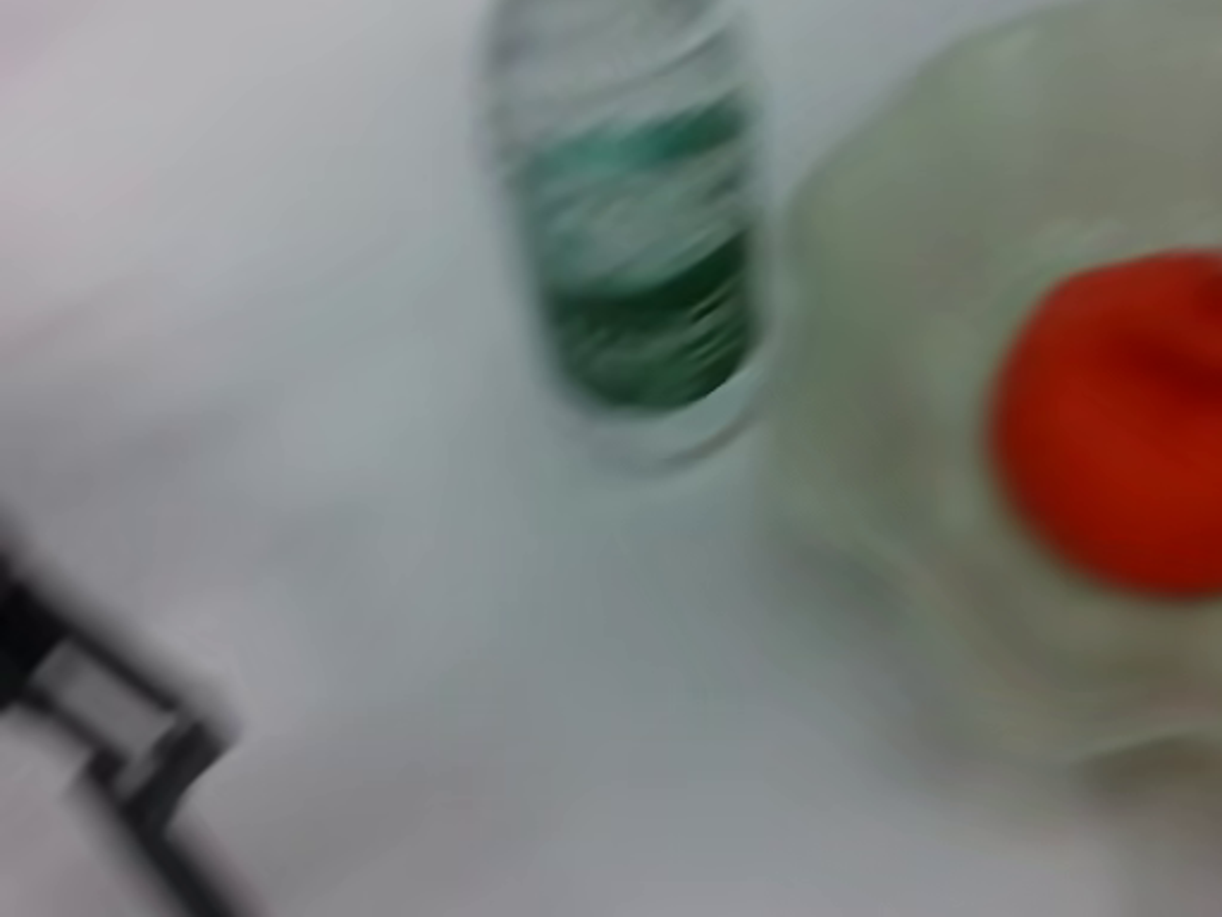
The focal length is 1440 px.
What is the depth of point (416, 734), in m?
0.351
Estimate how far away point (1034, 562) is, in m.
0.353
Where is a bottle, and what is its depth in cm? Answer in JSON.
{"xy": [616, 70], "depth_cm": 27.9}
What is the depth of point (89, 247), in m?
0.438
